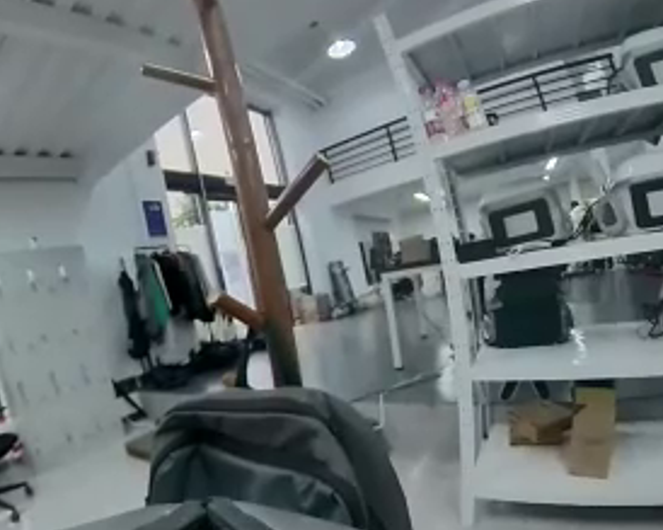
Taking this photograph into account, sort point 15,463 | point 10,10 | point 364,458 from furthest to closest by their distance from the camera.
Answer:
1. point 15,463
2. point 10,10
3. point 364,458

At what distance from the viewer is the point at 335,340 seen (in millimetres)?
4369

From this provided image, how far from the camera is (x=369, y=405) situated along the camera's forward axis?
2134 mm

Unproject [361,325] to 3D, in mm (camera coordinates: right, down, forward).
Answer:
(429, 817, 5131)

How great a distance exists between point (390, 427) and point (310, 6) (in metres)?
2.514

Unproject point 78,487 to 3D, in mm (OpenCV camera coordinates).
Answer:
(-1608, 1495, 1738)

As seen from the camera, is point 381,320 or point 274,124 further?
point 274,124

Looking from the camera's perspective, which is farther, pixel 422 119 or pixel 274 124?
pixel 274 124

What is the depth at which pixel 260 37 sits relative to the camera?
223.9cm

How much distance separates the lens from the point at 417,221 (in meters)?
7.467

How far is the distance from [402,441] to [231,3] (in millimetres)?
2875

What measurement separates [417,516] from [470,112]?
1.582 metres

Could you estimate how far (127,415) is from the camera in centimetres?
308.0

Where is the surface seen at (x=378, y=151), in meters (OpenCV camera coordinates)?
(0.954, -2.185, 7.353)

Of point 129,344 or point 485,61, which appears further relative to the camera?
point 129,344

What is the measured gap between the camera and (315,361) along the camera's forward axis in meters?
3.464

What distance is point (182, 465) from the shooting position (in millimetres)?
320

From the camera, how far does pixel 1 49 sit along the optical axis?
148.1 centimetres

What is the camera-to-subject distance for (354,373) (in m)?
2.840

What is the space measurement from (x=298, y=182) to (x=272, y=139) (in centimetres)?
718.6

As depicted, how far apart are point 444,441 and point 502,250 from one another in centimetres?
115.7

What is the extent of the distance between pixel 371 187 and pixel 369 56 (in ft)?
7.857

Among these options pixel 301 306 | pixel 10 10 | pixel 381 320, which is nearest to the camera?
pixel 10 10
